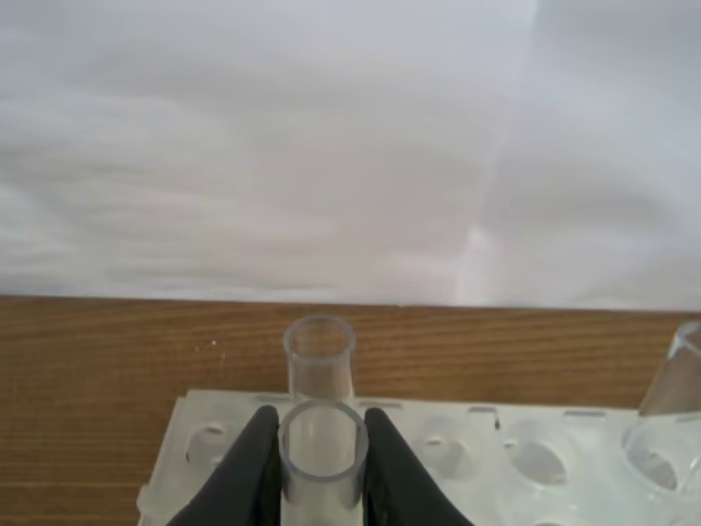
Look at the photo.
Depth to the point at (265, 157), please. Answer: roughly 10.1 inches
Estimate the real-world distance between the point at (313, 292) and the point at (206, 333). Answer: roughly 2.9 inches
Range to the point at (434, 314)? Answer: roughly 12.4 inches
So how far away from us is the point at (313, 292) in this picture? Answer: roughly 12.3 inches
